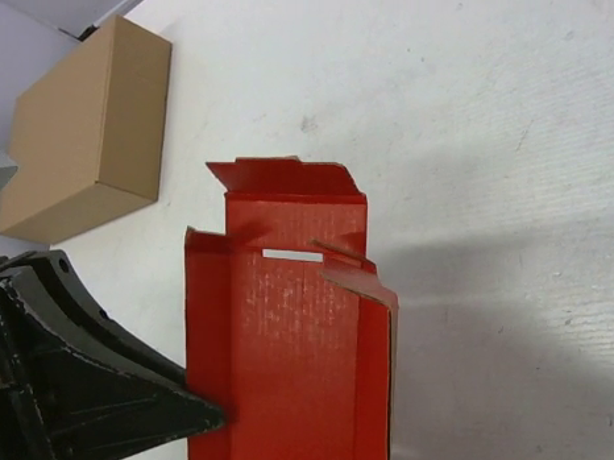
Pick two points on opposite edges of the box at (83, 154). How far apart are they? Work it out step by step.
Actual size ≈ 22.6 cm
Opposite edges: (74, 234), (100, 28)
Apparent size = √((100 − 74)² + (234 − 28)²) = 208 px
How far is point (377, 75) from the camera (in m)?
0.356
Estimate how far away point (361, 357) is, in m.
0.243
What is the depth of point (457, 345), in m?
0.291
